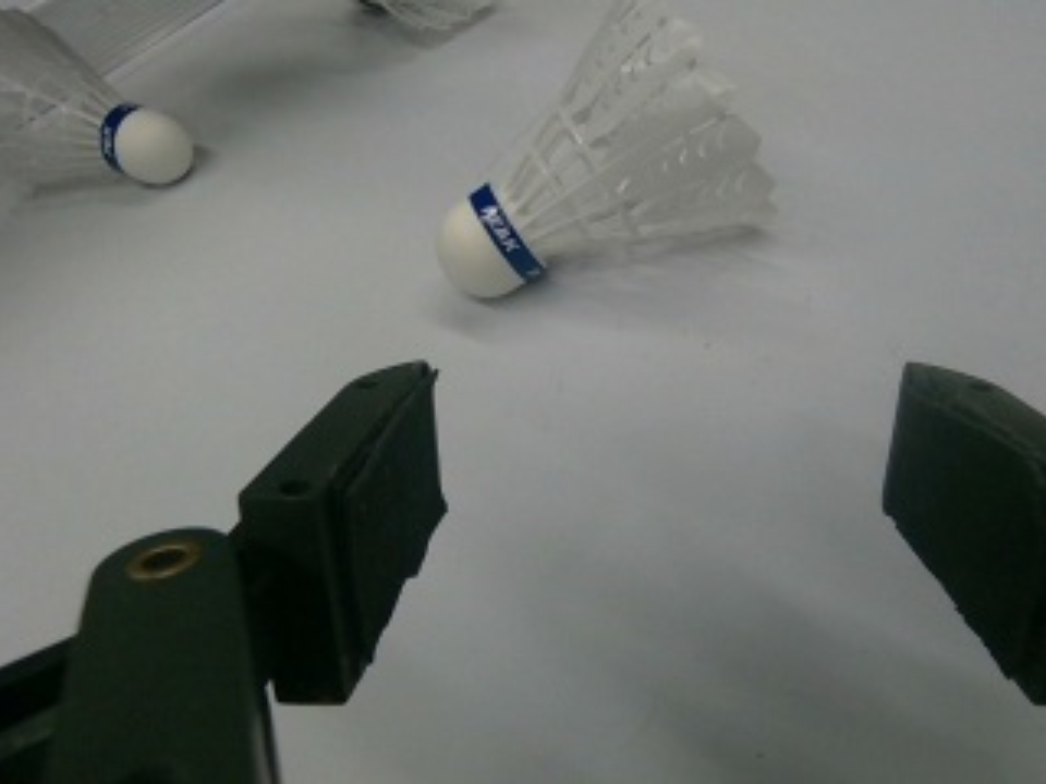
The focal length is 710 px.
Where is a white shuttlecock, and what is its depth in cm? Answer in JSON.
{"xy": [24, 115], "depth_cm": 24.6}
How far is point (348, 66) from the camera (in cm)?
29.6
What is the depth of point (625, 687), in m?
0.12
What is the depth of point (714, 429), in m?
0.15
